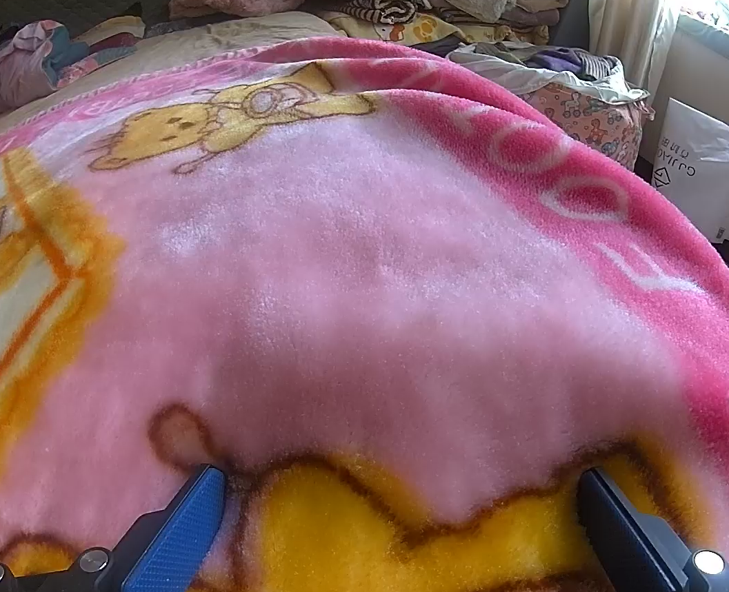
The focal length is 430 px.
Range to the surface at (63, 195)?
0.210 metres

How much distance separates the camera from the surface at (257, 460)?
0.094 metres

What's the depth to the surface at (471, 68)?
0.984 metres

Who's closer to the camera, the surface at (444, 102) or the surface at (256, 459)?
the surface at (256, 459)

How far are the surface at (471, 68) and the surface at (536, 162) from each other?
0.987 metres

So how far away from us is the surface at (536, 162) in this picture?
0.184 metres

